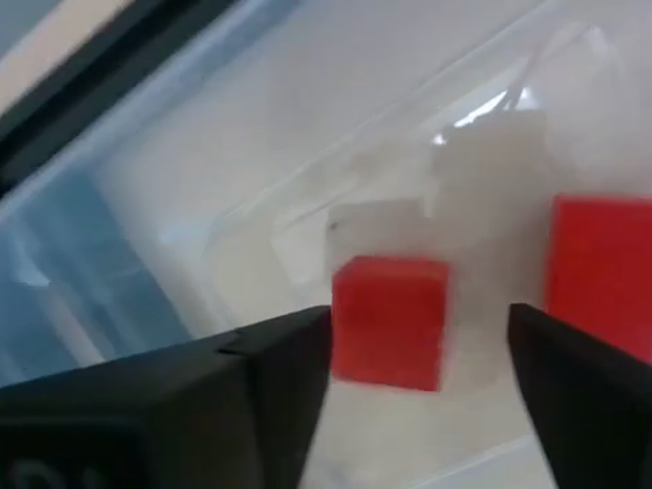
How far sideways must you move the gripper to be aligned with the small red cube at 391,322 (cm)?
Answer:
left 0.7 centimeters
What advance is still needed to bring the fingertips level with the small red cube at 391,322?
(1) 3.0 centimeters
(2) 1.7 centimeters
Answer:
2
